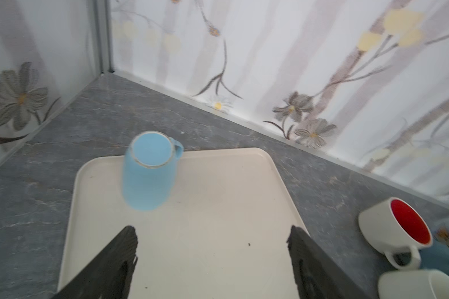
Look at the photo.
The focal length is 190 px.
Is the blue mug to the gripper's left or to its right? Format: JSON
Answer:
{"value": "left"}
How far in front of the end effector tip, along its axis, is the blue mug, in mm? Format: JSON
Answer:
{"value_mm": 133}
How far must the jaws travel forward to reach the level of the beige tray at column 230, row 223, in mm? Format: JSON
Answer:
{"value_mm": 166}
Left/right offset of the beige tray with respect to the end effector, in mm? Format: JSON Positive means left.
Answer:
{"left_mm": -32}
